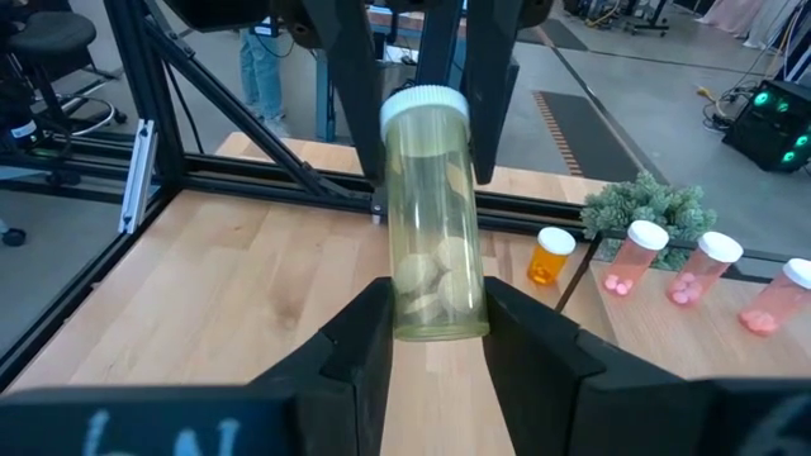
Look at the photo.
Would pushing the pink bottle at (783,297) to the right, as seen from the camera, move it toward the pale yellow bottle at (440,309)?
no
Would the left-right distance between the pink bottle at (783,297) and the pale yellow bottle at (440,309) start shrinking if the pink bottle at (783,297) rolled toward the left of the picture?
yes
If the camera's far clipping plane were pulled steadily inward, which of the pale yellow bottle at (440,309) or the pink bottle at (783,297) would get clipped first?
the pink bottle
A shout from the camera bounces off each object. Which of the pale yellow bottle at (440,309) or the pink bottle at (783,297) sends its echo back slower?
the pink bottle
